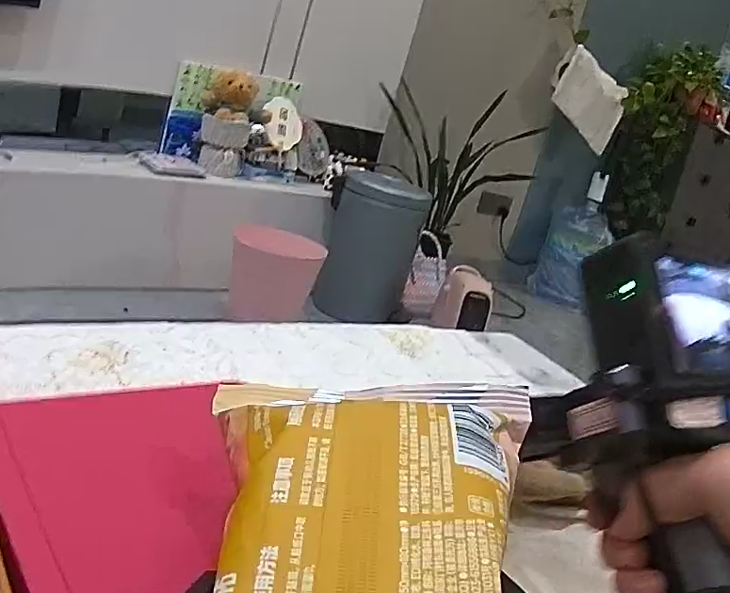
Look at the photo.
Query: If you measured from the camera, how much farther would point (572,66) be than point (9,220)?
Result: Approx. 3.3 ft.
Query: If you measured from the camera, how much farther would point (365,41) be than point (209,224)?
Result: Approx. 1.0 ft.
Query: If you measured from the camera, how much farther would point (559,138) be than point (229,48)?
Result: Approx. 2.6 ft.
